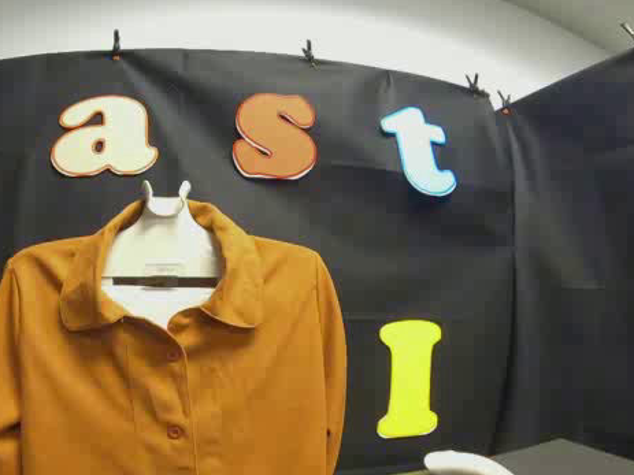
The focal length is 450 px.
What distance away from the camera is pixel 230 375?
17.96 inches

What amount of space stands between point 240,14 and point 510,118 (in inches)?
36.25

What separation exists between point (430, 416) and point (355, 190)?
2.185 ft

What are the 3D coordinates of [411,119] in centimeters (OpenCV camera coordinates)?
(28.7, -38.5, 123.6)

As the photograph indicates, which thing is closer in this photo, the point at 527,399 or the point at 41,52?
the point at 41,52

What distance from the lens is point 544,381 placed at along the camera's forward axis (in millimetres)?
1101

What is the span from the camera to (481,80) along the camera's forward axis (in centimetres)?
146.3

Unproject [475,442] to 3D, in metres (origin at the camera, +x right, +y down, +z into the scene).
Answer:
(0.490, 0.607, 1.084)

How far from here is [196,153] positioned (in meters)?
0.98

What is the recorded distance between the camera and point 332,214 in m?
1.07

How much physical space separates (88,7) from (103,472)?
4.321 feet

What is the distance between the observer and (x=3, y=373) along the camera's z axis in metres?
0.37

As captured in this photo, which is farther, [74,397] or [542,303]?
[542,303]

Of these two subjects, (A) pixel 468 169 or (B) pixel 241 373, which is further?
(A) pixel 468 169

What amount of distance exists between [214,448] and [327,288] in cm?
25.5

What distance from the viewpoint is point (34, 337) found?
0.40 meters

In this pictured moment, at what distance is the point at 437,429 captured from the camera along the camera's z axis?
1.04 meters
